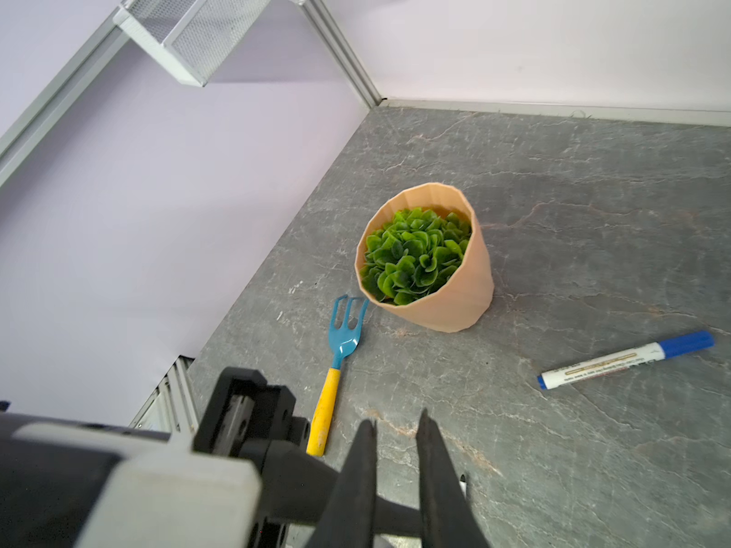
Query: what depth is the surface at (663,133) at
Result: 31.1 centimeters.
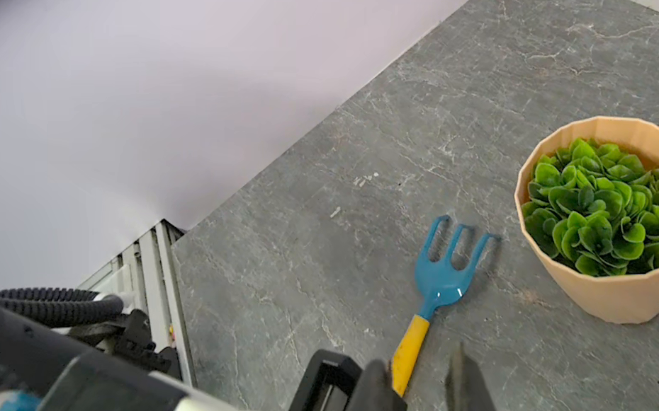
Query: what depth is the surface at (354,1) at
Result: 69.1 centimeters.
